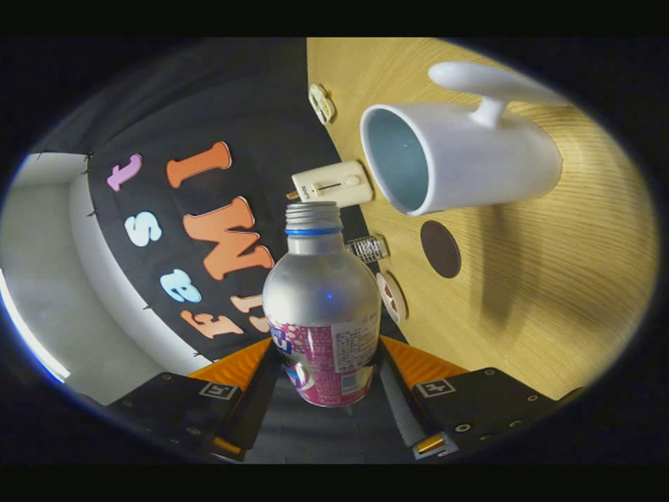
How far is the bottle seen at (x=323, y=307) from me, looking through this camera?
100 millimetres

How far apart are the spot at (x=166, y=248) and the bottle seen at (x=323, y=307) in real space, point to point?
1091 millimetres

How far away does the spot at (x=365, y=171) sit from the point where this was shot?
507 millimetres

Range to the spot at (x=294, y=113)?
693 millimetres

